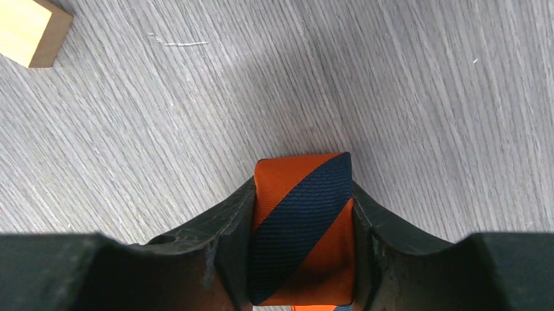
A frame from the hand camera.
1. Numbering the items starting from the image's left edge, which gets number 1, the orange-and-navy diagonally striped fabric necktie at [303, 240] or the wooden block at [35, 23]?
the wooden block
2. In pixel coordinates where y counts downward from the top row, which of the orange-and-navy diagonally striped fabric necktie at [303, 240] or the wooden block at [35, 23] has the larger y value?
the orange-and-navy diagonally striped fabric necktie
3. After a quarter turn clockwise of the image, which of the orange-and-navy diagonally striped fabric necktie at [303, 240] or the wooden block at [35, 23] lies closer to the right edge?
the wooden block
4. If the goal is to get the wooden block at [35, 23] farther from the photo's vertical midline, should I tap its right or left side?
right
